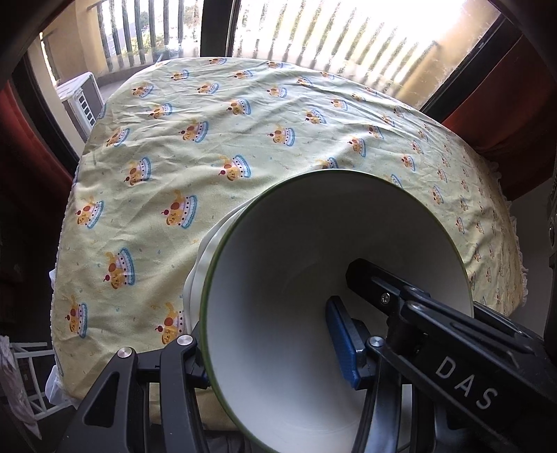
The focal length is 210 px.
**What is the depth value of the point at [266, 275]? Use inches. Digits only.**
3.9

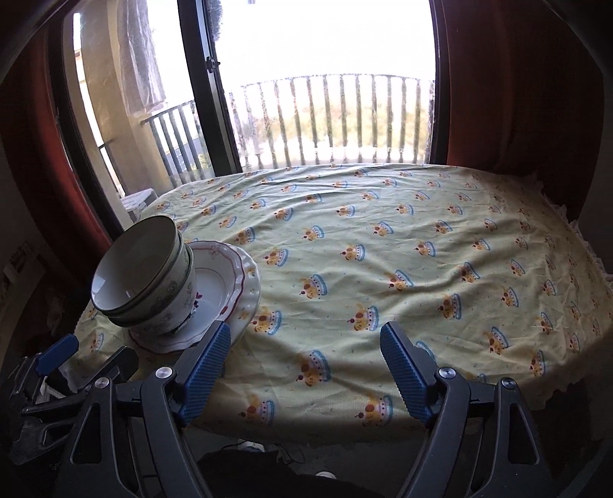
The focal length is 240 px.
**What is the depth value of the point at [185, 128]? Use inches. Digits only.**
73.5

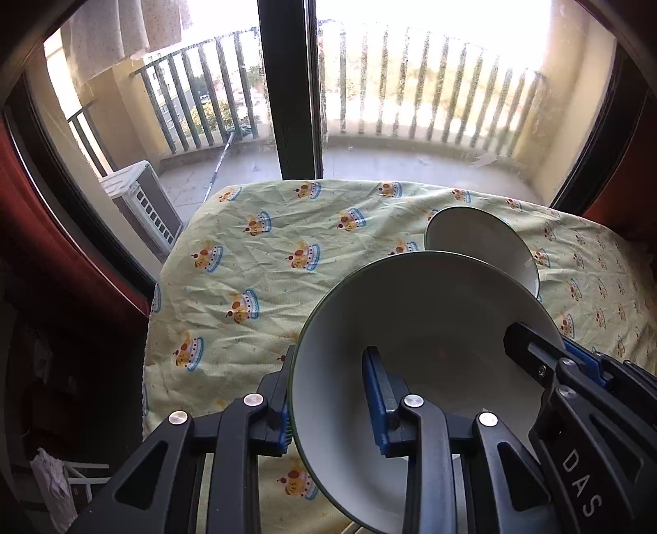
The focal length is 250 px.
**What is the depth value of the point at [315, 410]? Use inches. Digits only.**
3.3

